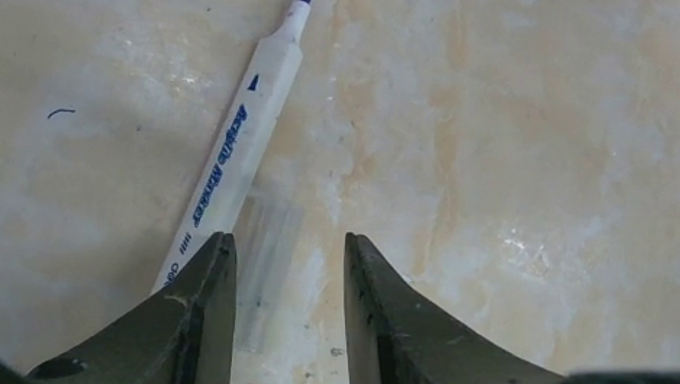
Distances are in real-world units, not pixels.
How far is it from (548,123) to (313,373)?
0.114 m

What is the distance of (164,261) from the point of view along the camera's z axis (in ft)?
0.524

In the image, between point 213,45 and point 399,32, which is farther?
point 399,32

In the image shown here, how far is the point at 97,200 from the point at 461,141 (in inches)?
4.39

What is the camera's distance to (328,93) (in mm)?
179

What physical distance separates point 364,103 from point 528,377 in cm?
12.2

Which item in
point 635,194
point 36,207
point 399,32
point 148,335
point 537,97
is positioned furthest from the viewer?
point 635,194

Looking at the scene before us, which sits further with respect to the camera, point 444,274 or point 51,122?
point 444,274

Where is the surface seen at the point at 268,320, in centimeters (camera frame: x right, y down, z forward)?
(-2.0, 3.6, 17.4)

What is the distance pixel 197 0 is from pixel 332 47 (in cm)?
4.1

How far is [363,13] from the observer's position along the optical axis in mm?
183

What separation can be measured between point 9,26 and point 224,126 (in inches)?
2.24

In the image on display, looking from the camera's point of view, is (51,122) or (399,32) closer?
(51,122)

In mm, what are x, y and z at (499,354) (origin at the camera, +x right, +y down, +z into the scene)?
(20, 20, 81)

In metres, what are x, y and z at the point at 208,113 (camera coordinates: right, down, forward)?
(-0.035, -0.021, 0.164)

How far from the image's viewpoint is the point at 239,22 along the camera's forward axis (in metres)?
0.166

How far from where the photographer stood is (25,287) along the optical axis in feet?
0.478

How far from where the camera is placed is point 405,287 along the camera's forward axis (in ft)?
0.362

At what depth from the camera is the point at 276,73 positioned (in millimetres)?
162

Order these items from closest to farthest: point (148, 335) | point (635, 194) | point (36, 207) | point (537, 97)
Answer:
point (148, 335) < point (36, 207) < point (537, 97) < point (635, 194)

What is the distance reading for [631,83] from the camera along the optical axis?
0.234 meters

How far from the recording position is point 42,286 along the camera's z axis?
0.147 m

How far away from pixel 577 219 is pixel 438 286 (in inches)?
2.40
